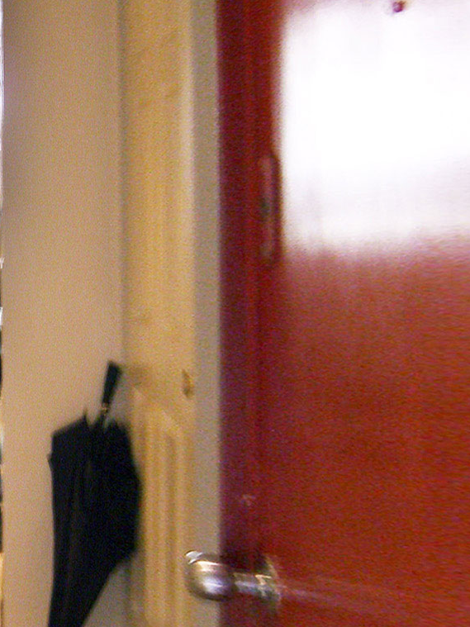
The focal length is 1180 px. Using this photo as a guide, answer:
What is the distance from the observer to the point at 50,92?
3509 mm

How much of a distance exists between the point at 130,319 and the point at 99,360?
0.19 metres

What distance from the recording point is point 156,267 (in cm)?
318

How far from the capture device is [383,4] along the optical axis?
0.74 metres

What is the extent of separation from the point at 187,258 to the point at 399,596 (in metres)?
2.15

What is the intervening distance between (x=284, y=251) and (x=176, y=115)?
6.56ft

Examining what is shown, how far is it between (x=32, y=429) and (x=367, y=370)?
292 centimetres

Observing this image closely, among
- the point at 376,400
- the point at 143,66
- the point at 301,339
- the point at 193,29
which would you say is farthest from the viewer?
the point at 143,66

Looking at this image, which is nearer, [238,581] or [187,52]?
[238,581]

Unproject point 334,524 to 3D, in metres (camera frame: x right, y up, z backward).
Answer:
(0.07, -0.15, -0.86)

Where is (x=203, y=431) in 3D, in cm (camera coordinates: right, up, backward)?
(-7, -28, -281)

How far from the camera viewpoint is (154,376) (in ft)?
10.6

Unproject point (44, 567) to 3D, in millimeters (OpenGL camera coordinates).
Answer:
(-582, -771, -3635)

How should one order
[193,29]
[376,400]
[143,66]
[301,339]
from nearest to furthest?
[376,400]
[301,339]
[193,29]
[143,66]

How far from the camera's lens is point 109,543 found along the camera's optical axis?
343cm

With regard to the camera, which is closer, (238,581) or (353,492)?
(353,492)

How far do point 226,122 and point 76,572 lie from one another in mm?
2503

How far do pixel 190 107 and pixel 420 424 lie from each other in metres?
2.13

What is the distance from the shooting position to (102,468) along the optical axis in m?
3.37

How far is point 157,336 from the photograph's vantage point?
319 centimetres

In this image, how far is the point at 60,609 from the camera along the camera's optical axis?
11.2 feet

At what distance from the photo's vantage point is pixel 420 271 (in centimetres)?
70

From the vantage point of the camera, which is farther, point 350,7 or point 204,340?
point 204,340
